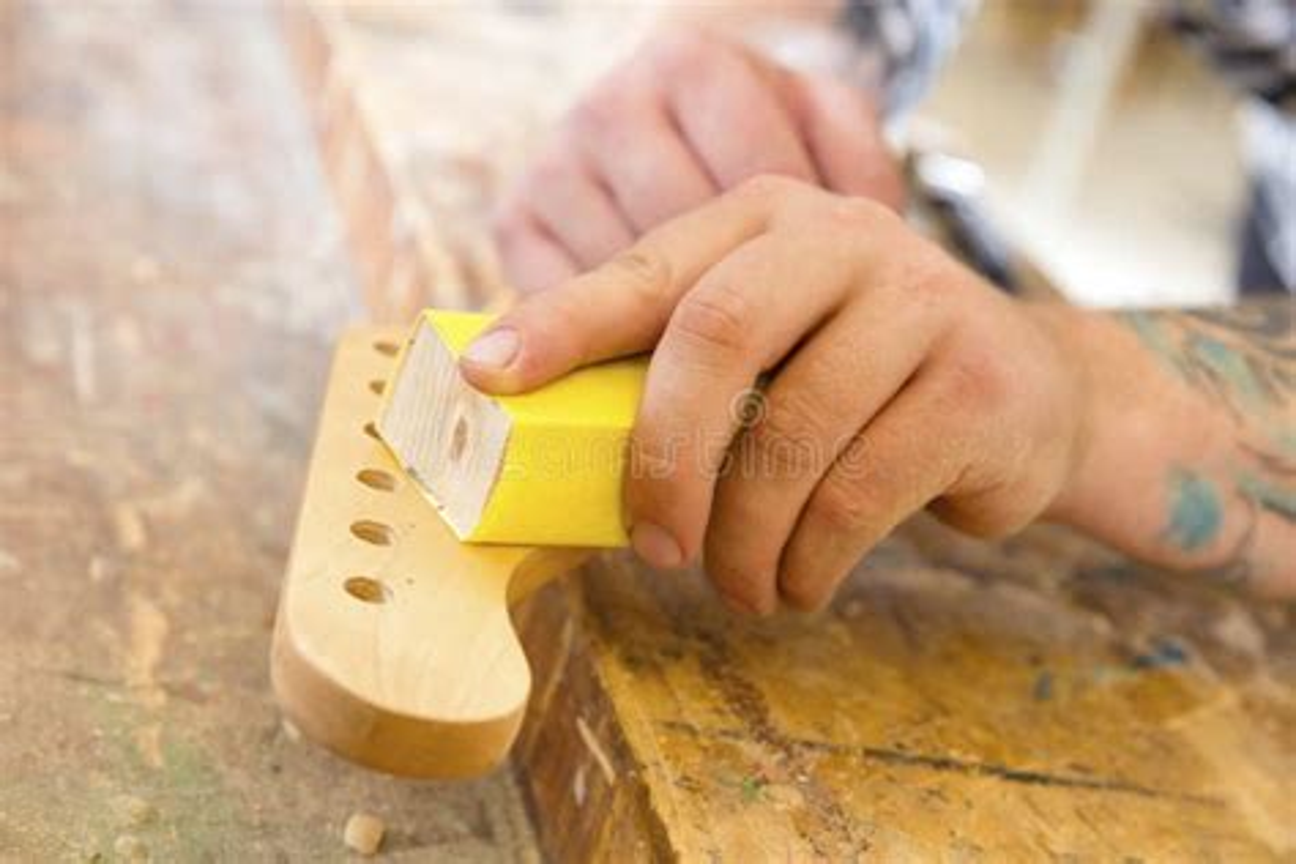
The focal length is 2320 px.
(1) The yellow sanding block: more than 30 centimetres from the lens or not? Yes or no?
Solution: yes
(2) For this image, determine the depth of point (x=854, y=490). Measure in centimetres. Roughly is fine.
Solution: 61 centimetres
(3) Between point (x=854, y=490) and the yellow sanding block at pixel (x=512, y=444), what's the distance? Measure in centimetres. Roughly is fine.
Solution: 10 centimetres
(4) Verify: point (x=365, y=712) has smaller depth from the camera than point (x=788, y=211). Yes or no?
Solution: yes
